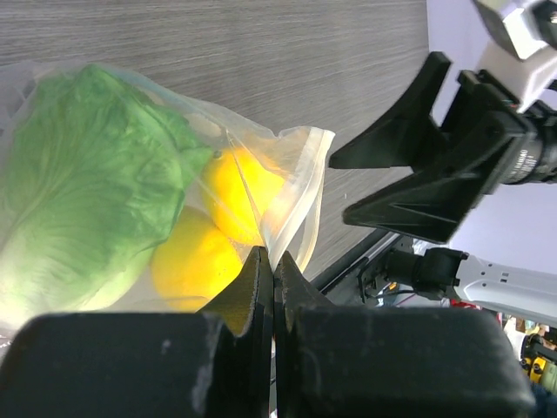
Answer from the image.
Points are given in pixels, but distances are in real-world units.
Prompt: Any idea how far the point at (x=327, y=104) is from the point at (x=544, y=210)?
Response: about 57 centimeters

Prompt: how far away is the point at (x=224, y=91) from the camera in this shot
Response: about 38 centimeters

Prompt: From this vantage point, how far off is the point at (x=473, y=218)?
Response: about 84 centimeters

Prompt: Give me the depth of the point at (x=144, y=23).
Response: about 31 centimeters

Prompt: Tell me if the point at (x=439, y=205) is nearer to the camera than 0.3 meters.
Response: yes

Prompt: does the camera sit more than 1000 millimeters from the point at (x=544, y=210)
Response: no

